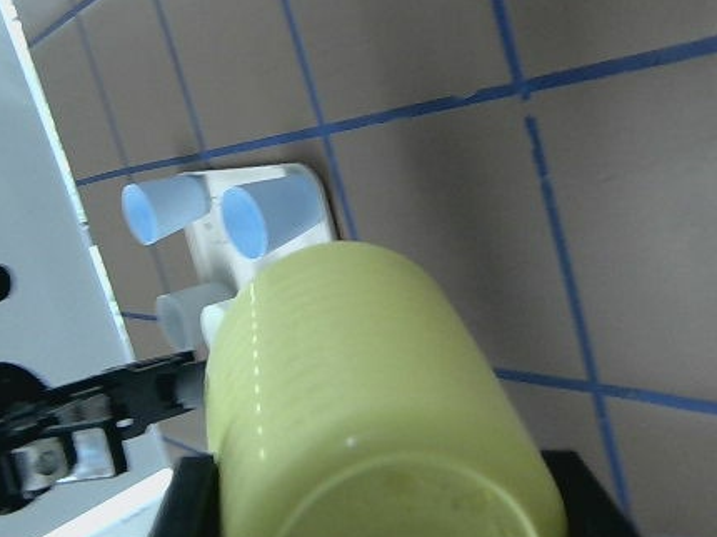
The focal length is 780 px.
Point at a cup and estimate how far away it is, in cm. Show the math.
Location: (267, 214)
Edges: (225, 229), (320, 197)
Size in the image = √((320 - 225)² + (229 - 197)²) = 100 px
Actual size ≈ 10.2 cm
Distance from the camera = focal length · actual size / size in the image = 780 · 10.2 / 100 = 79.6 cm
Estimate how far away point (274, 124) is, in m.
0.815
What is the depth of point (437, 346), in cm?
14.4
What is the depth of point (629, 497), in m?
0.604
